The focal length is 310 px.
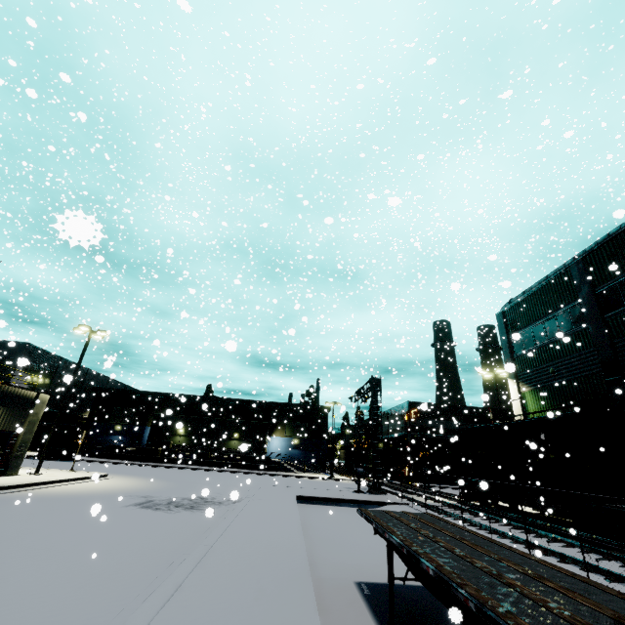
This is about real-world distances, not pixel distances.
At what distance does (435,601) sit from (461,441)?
57.2 feet

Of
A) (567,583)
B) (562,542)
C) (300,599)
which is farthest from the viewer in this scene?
(562,542)

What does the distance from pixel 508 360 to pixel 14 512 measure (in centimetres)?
3067

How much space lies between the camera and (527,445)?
1623 cm

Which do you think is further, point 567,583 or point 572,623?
point 567,583

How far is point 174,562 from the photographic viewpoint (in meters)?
7.45

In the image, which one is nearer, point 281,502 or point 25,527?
point 25,527

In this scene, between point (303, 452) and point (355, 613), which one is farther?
point (303, 452)

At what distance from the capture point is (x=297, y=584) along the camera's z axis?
627 cm

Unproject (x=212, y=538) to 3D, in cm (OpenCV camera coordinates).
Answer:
(-285, 643, 888)

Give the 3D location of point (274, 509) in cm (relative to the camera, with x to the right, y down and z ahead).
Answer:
(-174, 911, 1447)

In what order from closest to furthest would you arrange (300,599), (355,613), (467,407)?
(300,599) → (355,613) → (467,407)

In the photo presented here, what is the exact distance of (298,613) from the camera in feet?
16.8

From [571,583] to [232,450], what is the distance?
47.1 metres

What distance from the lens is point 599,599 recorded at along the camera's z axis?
3.51m

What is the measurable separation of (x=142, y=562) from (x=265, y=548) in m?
3.00

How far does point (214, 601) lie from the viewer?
5.32m

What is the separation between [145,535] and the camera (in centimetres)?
979

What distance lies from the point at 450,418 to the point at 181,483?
127 feet

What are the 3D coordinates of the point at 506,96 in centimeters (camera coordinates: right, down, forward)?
(339, -379, 547)

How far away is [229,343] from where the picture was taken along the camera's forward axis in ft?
8.63

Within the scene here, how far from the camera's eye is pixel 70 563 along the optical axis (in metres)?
7.15

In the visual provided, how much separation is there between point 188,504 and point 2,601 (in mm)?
11282
